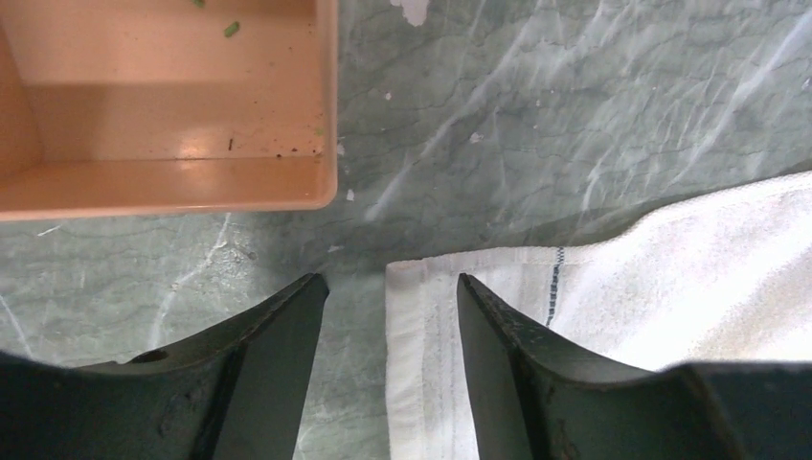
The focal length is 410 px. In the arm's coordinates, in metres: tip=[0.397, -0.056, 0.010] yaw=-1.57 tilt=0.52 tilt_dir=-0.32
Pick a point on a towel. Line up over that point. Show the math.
Towel: pixel (686, 291)
Where the gripper would land: (385, 271)
Offset right in the image ≈ 0.130 m
Offset up in the image ≈ -0.017 m
Image right, in the arm's axes = (cos(yaw), sin(yaw)) = (cos(-1.57), sin(-1.57)) = (0.001, -1.000)
Image up, in the arm's axes = (-sin(yaw), cos(yaw)) = (1.000, 0.001)
Move = offset right × image right + offset up × image up = 0.130 × (0.001, -1.000) + (-0.017) × (1.000, 0.001) = (-0.017, -0.130) m
Target = tip + move = (0.397, -0.056) + (-0.017, -0.130) = (0.380, -0.186) m
Distance to move = √((-0.017)² + (-0.130)²) = 0.131 m
Already lined up (within 0.02 m)? 0.131 ≥ 0.02, so no
